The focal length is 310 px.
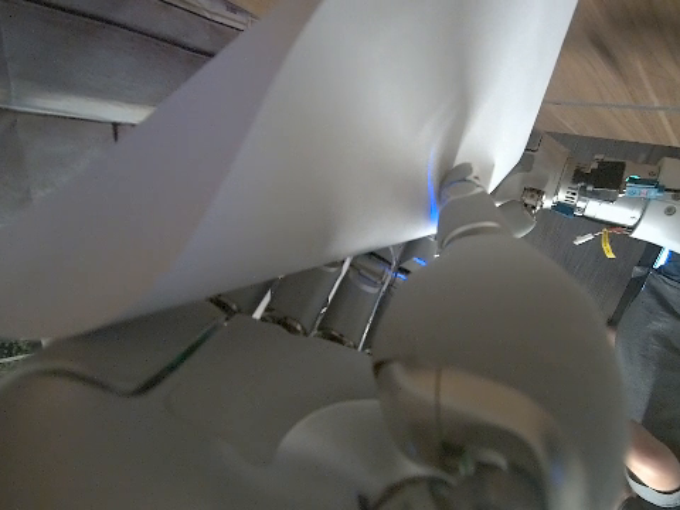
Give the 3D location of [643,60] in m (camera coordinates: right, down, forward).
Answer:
(0.321, -0.191, 0.297)

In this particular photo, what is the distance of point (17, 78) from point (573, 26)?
0.670 metres

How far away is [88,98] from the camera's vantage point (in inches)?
20.22

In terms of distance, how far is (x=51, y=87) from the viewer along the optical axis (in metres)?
0.494

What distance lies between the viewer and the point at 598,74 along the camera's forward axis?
36.0cm

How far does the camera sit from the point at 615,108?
43.5 centimetres

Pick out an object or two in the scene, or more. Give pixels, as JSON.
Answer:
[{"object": "paper", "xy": [337, 142]}]

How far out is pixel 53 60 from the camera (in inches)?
19.28

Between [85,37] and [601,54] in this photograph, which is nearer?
[601,54]

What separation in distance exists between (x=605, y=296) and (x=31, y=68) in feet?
5.955

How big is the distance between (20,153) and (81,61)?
0.469 ft

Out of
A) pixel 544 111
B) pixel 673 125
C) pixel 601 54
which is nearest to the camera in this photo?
pixel 601 54

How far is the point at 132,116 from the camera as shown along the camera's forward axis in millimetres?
548

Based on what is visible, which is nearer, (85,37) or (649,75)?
(649,75)

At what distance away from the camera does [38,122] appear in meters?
0.498

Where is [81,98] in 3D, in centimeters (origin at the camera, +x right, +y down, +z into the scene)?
(-36.0, -20.4, 51.0)

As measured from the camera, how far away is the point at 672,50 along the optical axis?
0.266 metres

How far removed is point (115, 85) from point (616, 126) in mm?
824
